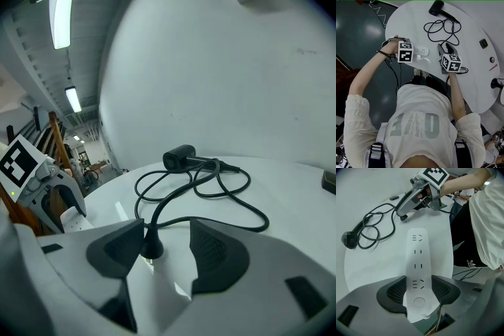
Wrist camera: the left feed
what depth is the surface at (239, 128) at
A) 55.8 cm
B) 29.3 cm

B) 29.3 cm

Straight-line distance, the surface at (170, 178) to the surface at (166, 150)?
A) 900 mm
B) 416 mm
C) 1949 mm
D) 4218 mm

B) 416 mm

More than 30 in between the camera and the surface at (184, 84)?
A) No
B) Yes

A) No

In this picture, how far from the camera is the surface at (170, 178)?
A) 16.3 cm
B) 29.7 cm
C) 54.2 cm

B) 29.7 cm

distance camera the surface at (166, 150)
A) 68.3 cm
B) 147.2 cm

A) 68.3 cm

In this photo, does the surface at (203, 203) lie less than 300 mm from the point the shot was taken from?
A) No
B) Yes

B) Yes

